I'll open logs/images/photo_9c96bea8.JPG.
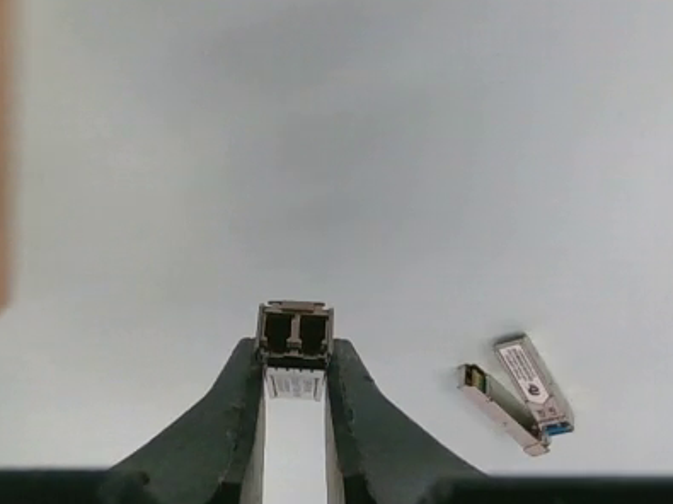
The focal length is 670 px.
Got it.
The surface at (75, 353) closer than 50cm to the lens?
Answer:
yep
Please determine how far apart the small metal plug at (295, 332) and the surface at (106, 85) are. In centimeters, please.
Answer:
around 14.1cm
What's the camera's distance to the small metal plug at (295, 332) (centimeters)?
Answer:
around 14.1cm
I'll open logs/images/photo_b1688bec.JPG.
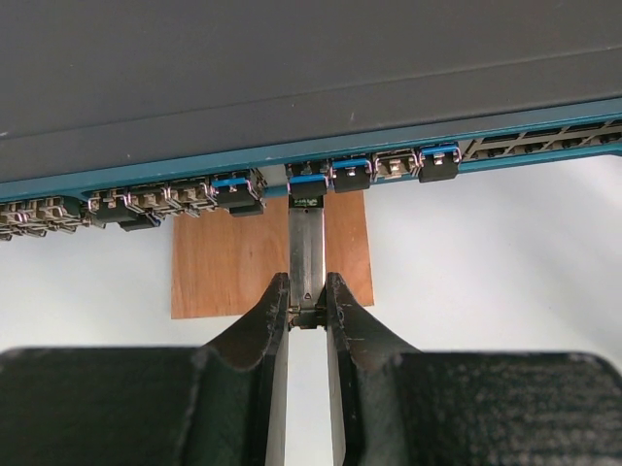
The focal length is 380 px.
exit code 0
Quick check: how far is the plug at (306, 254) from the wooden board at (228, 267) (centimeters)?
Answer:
around 28.6cm
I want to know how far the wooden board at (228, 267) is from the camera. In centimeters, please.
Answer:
around 41.4cm
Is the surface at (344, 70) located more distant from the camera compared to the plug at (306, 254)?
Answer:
nope
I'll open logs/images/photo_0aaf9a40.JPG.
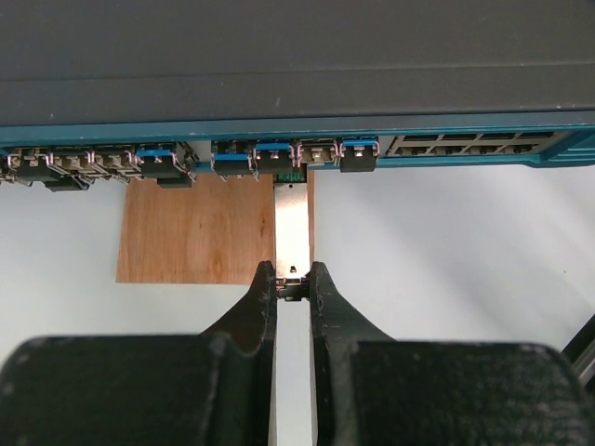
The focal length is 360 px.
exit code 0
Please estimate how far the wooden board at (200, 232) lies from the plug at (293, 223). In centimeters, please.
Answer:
around 29.5cm
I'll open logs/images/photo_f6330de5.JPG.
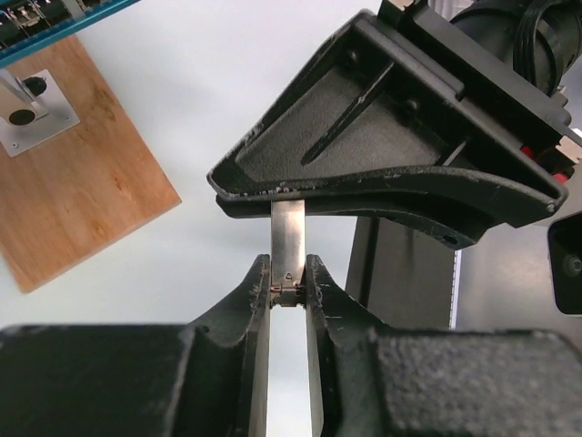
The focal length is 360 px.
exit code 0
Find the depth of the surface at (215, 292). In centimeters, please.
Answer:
around 46.2cm
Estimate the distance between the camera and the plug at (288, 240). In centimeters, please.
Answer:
around 14.1cm
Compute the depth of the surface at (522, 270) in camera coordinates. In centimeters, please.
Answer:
around 51.6cm
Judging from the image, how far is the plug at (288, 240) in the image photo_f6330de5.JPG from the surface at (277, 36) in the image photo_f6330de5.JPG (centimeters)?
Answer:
around 52.3cm
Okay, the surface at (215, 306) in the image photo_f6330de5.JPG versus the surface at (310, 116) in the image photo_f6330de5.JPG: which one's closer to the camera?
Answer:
the surface at (215, 306) in the image photo_f6330de5.JPG
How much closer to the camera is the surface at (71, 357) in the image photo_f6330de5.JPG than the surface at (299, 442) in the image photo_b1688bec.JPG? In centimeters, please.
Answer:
34.9cm
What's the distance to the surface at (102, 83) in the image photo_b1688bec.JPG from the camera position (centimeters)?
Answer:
around 12.7cm
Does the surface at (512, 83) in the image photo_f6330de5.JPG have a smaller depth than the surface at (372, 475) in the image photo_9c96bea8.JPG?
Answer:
nope
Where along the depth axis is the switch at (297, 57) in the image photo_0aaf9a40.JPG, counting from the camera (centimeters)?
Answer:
around 11.8cm
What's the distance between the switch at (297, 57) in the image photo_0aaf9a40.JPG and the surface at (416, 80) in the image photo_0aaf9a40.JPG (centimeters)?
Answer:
around 3.9cm
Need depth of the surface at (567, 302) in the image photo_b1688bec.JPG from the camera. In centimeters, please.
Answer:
around 39.4cm
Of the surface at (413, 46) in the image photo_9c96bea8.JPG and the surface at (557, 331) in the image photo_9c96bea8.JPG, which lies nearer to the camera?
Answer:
the surface at (413, 46) in the image photo_9c96bea8.JPG
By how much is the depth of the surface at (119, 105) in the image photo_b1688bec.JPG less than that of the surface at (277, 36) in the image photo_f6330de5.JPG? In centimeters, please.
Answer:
44.1cm
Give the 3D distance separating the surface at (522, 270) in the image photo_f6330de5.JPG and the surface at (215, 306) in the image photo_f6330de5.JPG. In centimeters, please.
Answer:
around 55.4cm
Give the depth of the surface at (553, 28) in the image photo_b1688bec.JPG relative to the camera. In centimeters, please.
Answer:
around 11.8cm
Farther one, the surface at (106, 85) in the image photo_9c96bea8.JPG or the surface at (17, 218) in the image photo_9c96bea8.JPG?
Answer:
the surface at (17, 218) in the image photo_9c96bea8.JPG
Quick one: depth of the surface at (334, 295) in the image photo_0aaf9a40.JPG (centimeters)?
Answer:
around 10.5cm
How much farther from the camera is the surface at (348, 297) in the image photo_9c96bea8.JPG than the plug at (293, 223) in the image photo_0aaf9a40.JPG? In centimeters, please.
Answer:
14.1cm
